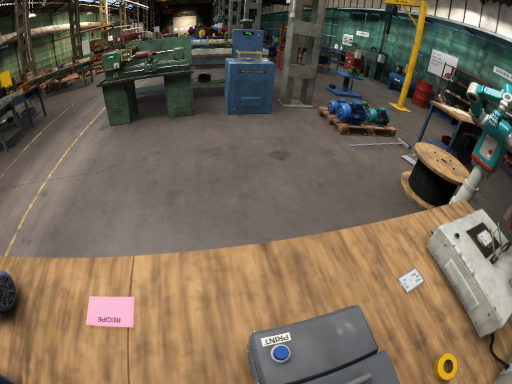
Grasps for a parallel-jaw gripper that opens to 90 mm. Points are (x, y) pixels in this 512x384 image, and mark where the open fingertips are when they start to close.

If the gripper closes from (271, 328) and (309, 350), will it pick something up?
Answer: No

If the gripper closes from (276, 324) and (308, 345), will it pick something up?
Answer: No

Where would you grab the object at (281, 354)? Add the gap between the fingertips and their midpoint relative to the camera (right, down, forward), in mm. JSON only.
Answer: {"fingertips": [[268, 341], [293, 364]], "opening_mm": 52, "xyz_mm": [36, 234, 275]}

